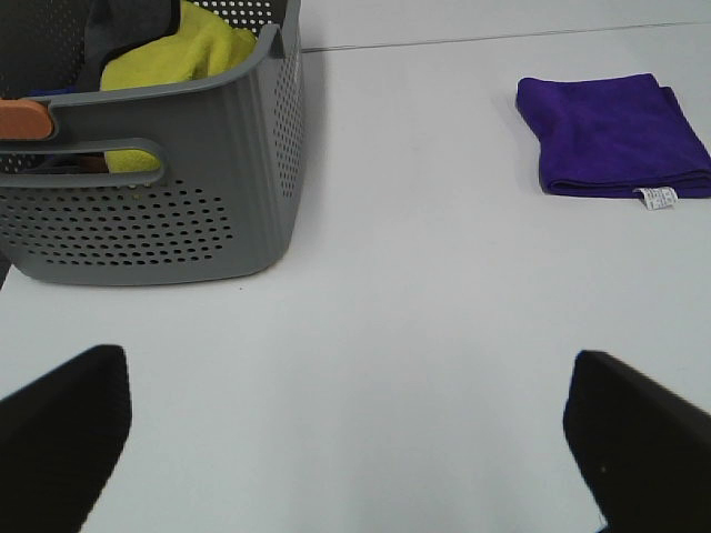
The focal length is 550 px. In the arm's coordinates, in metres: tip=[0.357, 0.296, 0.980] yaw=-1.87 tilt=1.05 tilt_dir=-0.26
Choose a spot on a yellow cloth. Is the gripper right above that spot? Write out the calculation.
Yellow cloth: pixel (183, 50)
Where the gripper would land: below the picture
Offset right in the picture ≈ -0.135 m
Offset up in the picture ≈ 0.330 m
Picture right, in the arm's axes = (cos(yaw), sin(yaw)) = (cos(-1.87), sin(-1.87)) = (-0.295, -0.956)
Picture up, in the arm's axes = (-sin(yaw), cos(yaw)) = (0.956, -0.295)
Move = offset right * picture right + offset up * picture up = -0.135 * (-0.295, -0.956) + 0.330 * (0.956, -0.295) = (0.355, 0.032) m
New position = tip + move = (0.357, 0.296) + (0.355, 0.032) = (0.712, 0.328) m
Length of the move = sqrt(0.355^2 + 0.032^2) = 0.356 m
Lined up (within 0.02 m)? 0.356 >= 0.02, so no
